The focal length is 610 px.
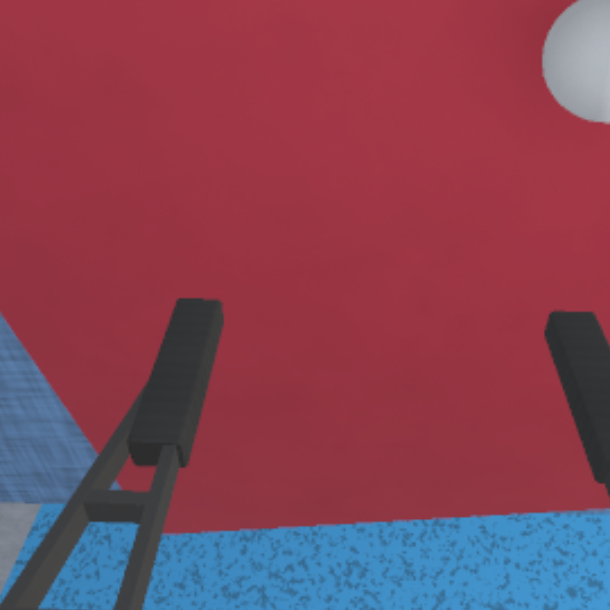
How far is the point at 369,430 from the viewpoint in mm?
367

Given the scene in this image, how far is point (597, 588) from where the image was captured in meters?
0.570

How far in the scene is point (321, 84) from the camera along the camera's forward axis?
0.219 meters

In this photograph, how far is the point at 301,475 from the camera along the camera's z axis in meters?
0.405
